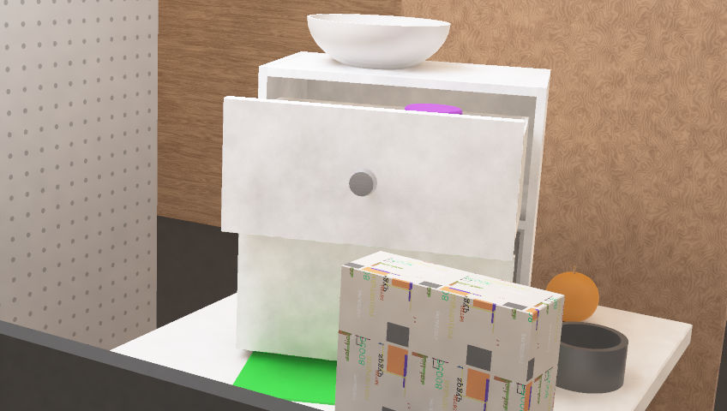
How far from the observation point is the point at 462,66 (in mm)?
1327

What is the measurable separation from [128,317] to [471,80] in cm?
81.9

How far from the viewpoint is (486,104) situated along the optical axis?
1366 millimetres

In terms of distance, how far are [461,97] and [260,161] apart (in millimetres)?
402

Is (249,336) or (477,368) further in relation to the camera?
(249,336)

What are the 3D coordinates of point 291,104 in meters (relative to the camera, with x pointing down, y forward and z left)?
(-0.099, 1.035, 0.071)

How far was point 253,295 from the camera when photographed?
3.791 ft

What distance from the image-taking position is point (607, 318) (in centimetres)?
137.2

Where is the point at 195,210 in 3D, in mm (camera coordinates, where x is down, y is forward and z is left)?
(19, 4222, 669)

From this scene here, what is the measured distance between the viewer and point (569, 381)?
1.135 meters

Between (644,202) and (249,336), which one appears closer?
(249,336)

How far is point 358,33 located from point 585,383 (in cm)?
45.8

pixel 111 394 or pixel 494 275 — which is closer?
pixel 111 394

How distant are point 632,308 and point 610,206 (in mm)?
163

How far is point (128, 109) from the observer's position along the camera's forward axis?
165.7 centimetres

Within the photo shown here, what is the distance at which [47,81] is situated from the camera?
58.83 inches

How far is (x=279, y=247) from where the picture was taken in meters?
1.137
